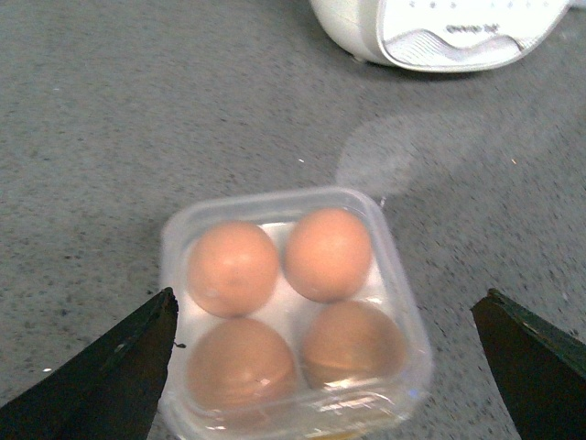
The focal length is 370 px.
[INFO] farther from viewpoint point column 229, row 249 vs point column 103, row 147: Point column 103, row 147.
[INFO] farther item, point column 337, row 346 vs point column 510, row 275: Point column 510, row 275.
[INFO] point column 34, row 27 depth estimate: 338 mm.
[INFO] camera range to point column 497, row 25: 279 mm.
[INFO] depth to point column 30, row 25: 341 mm.
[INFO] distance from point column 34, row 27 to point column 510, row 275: 447 mm.
